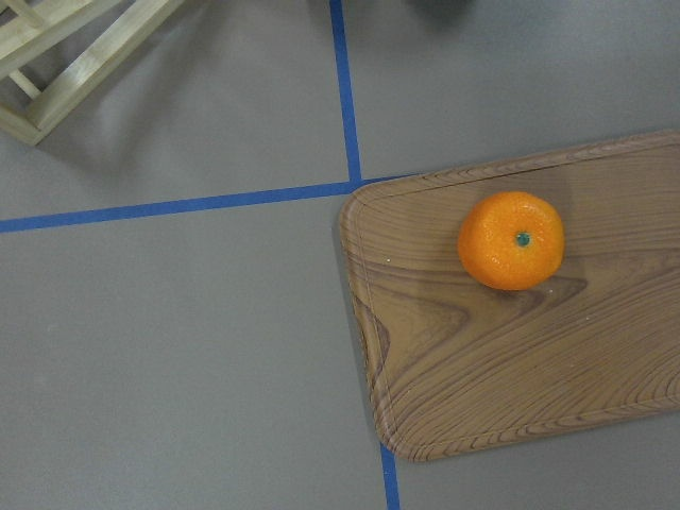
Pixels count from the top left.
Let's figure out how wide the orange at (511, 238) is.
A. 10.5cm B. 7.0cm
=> B. 7.0cm
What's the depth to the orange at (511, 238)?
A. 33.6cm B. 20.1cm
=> A. 33.6cm
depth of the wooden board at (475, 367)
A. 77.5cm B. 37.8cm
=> B. 37.8cm
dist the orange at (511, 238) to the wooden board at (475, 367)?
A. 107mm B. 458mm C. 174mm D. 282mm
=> A. 107mm
